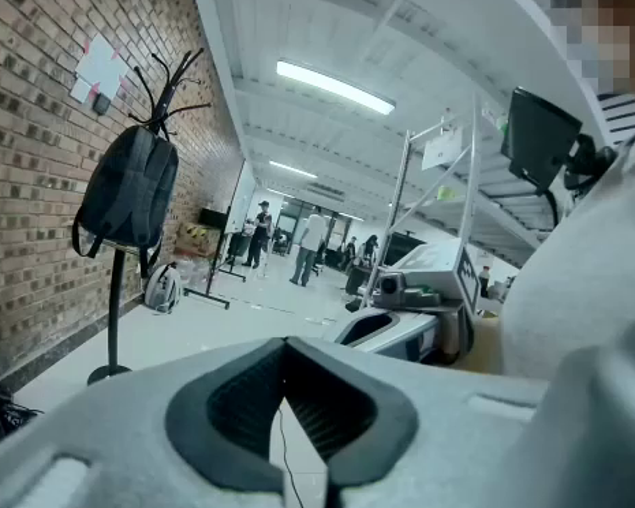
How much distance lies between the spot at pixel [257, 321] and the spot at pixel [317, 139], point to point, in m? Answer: ~3.3 meters
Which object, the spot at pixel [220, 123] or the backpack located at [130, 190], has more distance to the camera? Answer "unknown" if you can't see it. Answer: The spot at pixel [220, 123] sits farther back.
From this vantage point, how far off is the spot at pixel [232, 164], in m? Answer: It's about 3.5 meters away.
